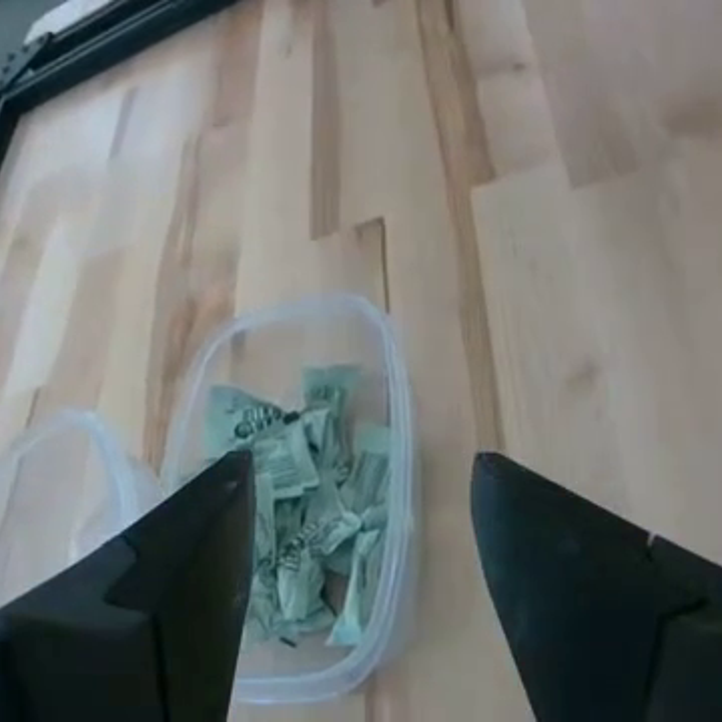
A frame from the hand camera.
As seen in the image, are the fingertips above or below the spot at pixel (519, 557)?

above

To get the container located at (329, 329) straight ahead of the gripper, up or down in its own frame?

down

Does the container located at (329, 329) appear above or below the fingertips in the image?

above

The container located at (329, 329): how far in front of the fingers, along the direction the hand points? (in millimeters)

203 mm

